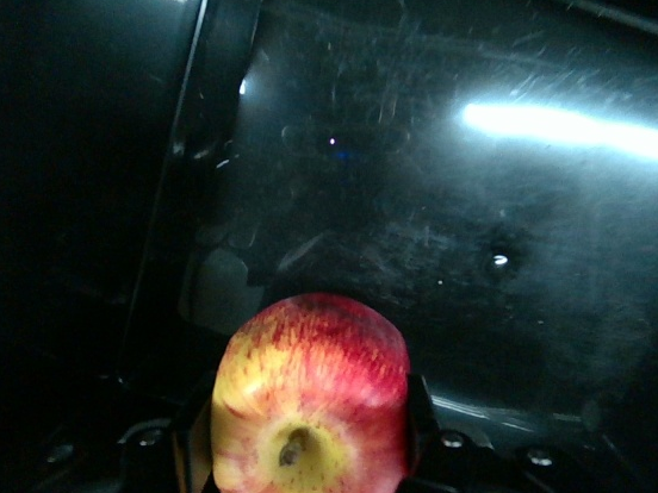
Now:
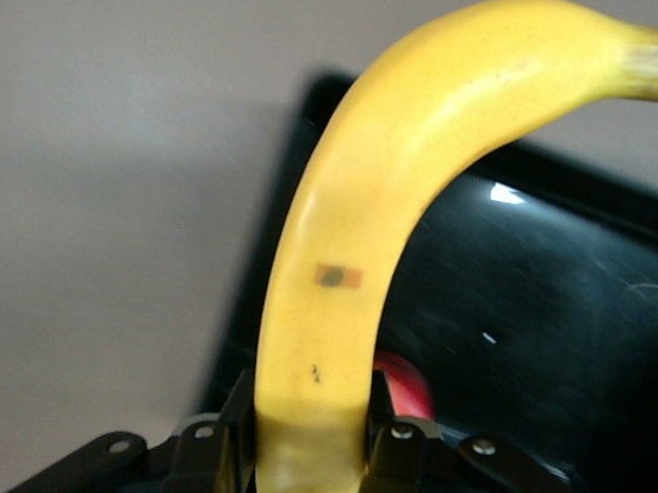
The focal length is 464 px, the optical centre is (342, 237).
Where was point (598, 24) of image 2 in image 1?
out of view
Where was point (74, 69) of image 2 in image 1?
out of view
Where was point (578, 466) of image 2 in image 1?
[638, 445]
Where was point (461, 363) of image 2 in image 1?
[457, 302]
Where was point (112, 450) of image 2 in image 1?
on the gripper
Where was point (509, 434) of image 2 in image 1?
[534, 405]
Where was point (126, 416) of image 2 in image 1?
out of view
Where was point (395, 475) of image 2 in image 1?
on the gripper
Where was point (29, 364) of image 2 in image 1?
out of view
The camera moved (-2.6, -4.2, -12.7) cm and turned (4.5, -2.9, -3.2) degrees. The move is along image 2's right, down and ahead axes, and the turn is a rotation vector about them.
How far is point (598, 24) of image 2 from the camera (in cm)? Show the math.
Match in image 1: out of view, so can't triangulate
Depth by eye ~ 11.7 cm
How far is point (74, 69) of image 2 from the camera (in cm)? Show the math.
Match in image 1: out of view, so can't triangulate
Depth by eye ~ 32.5 cm
